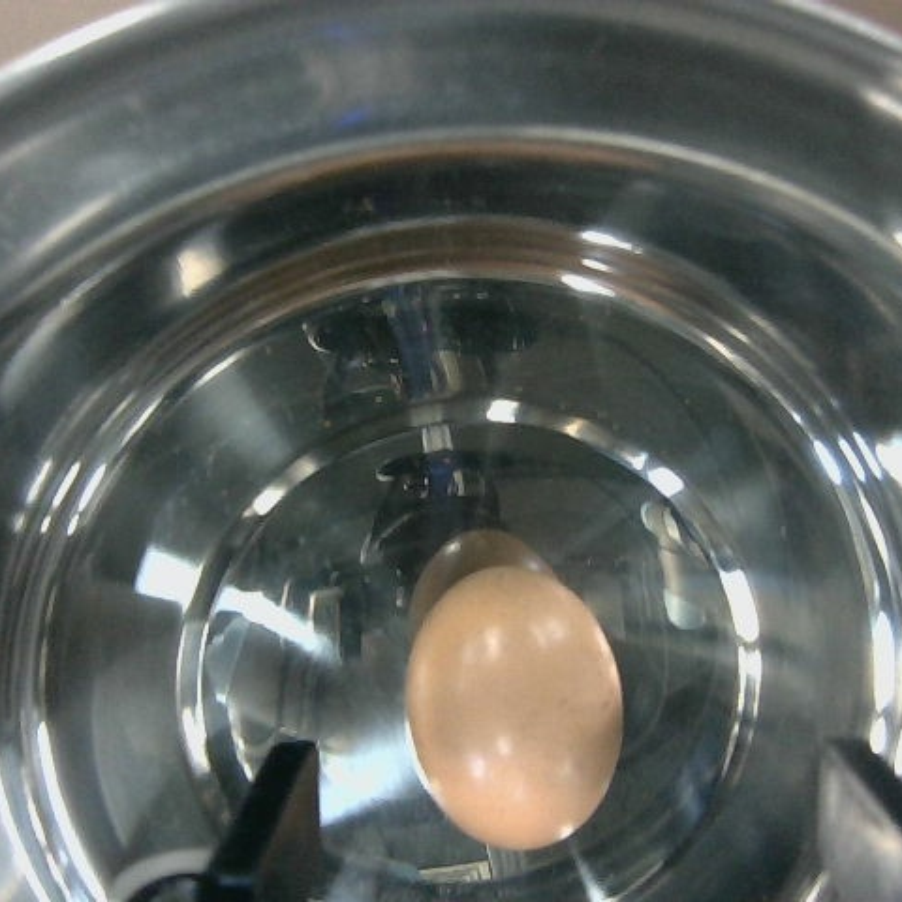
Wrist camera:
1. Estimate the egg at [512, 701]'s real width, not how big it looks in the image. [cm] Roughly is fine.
approx. 4 cm
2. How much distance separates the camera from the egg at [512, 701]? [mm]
approx. 160 mm
